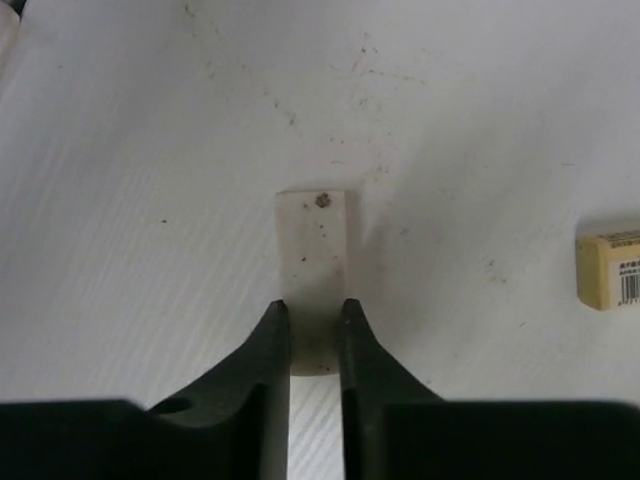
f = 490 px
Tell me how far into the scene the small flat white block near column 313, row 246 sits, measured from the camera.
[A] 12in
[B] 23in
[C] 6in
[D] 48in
[C] 6in
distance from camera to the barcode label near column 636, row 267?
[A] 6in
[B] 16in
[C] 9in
[A] 6in
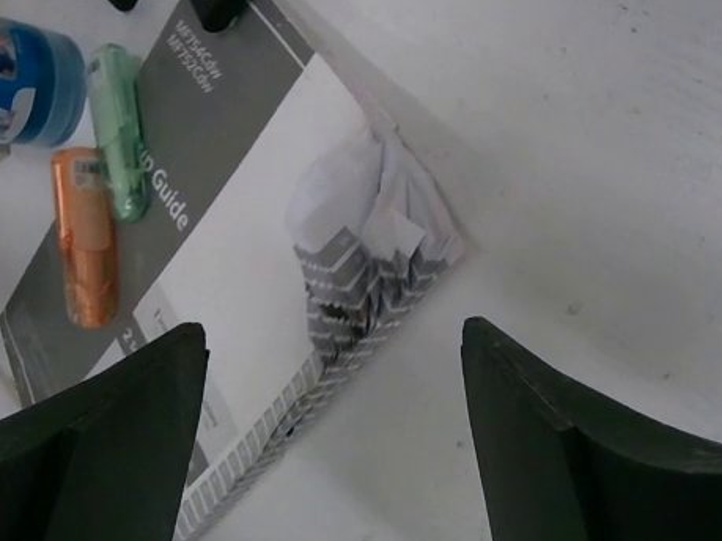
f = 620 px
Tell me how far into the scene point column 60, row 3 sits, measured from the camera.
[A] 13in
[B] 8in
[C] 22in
[A] 13in
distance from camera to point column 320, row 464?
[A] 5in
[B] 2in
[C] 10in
[C] 10in
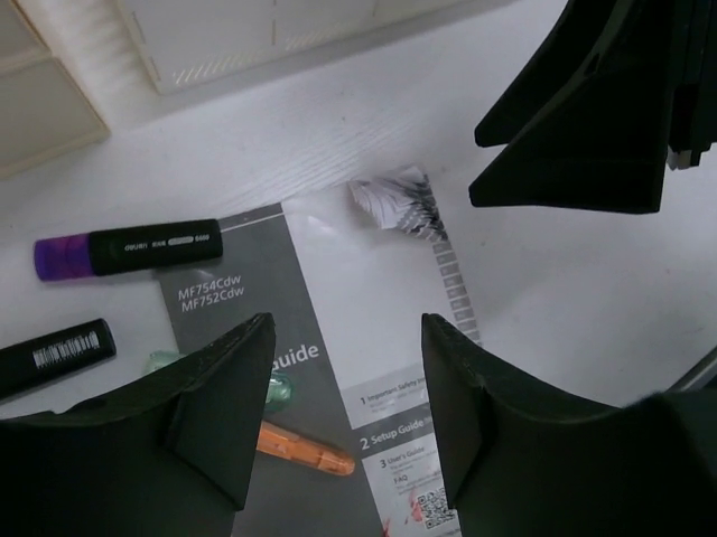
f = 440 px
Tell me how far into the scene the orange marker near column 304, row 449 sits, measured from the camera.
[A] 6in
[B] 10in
[B] 10in
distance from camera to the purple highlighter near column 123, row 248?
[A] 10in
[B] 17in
[A] 10in
